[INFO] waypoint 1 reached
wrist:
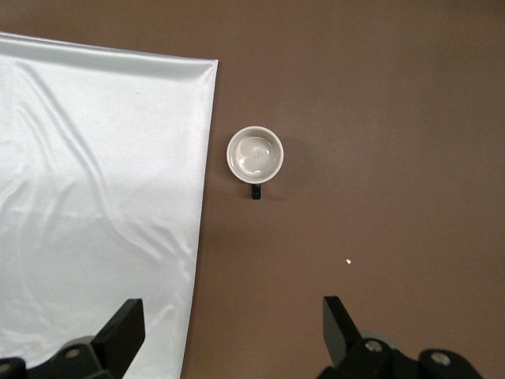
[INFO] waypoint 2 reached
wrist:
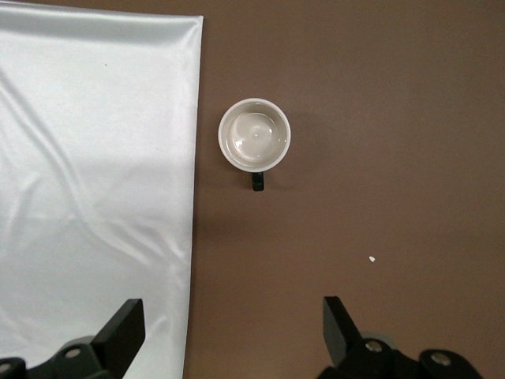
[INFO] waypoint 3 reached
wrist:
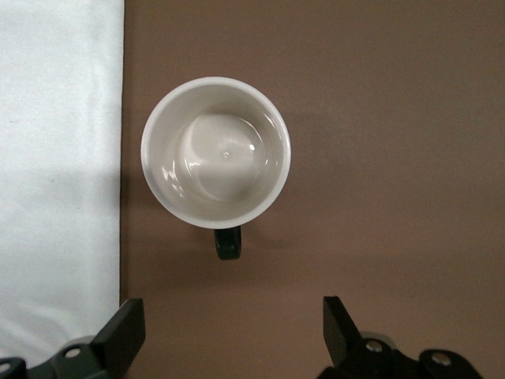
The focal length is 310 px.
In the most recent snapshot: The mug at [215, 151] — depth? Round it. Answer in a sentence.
The camera is separated from the mug at [215, 151] by 28 centimetres.

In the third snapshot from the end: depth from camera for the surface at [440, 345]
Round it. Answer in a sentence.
The depth of the surface at [440, 345] is 62 centimetres.

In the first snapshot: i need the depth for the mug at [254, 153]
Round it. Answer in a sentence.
From where the picture was taken, the mug at [254, 153] is about 59 centimetres away.

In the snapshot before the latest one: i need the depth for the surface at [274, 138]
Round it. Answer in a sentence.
The range from the camera to the surface at [274, 138] is 48 centimetres.

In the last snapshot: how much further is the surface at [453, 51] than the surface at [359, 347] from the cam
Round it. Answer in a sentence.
Along the optical axis, the surface at [453, 51] is offset behind the surface at [359, 347] by 17 centimetres.

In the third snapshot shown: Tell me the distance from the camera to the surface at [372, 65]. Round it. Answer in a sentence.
Relative to the camera, the surface at [372, 65] sits at a depth of 27 centimetres.

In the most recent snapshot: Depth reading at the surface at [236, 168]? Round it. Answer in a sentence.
Seen from the camera, the surface at [236, 168] lies at a depth of 28 centimetres.

